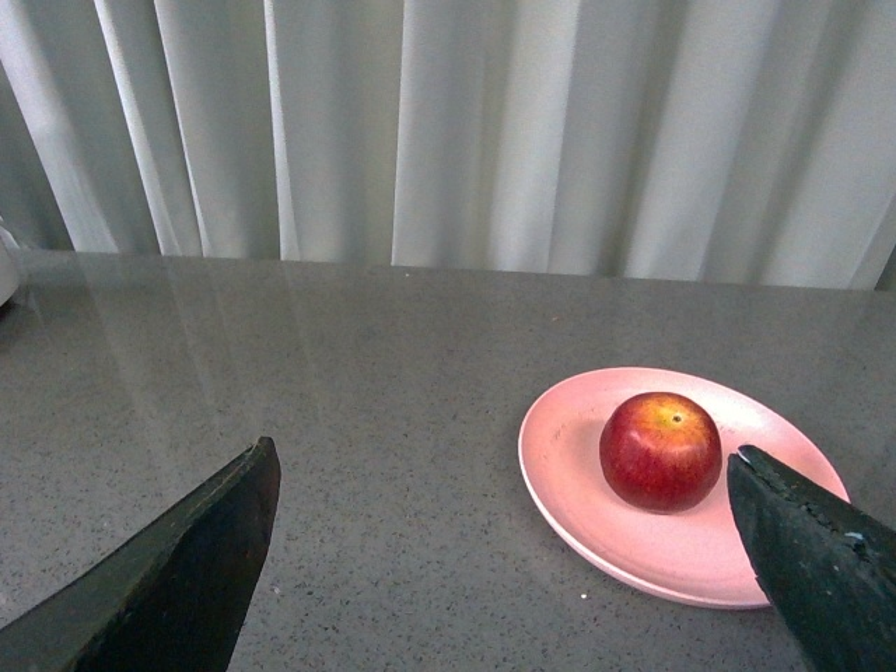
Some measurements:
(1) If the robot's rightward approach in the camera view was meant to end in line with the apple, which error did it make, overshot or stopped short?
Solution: stopped short
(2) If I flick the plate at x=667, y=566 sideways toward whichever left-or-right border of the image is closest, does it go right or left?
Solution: right
